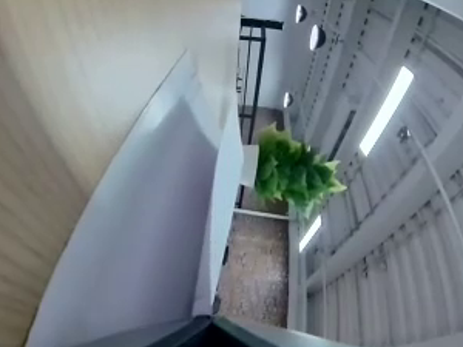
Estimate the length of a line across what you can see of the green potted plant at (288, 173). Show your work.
True span ≈ 18.5 cm
Endpoints: (258, 156), (327, 196)
Span in the image = √((327 - 258)² + (196 - 156)²) = 80 px
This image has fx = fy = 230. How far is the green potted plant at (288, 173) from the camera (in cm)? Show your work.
Depth = focal length · true span / span in the image = 230 · 18.5 / 80 = 53.2 cm
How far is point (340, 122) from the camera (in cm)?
407.1
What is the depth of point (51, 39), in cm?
5.6
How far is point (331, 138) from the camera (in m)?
4.399
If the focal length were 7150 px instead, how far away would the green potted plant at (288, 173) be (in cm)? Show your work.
Depth = focal length · true span / span in the image = 7150 · 18.5 / 80 = 1653.4 cm
